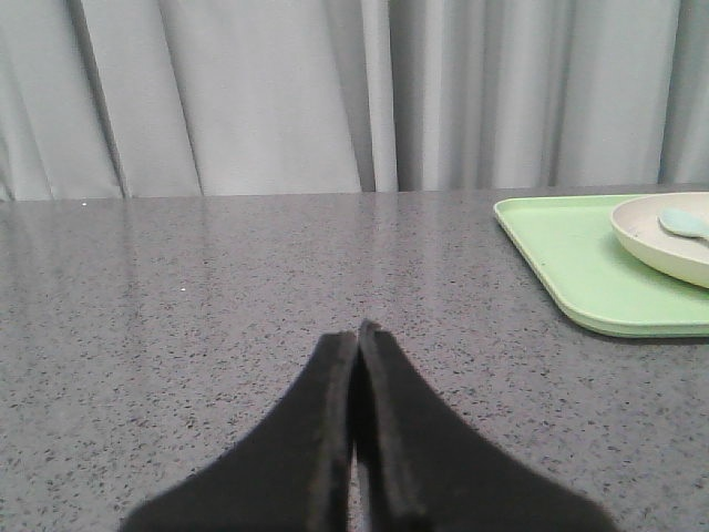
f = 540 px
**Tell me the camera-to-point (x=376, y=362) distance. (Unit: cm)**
Roughly 10.2 cm from the viewpoint.

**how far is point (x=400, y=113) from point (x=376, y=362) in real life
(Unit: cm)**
Approximately 58.1 cm.

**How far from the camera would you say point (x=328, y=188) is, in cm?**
The camera is 66.7 cm from point (x=328, y=188).

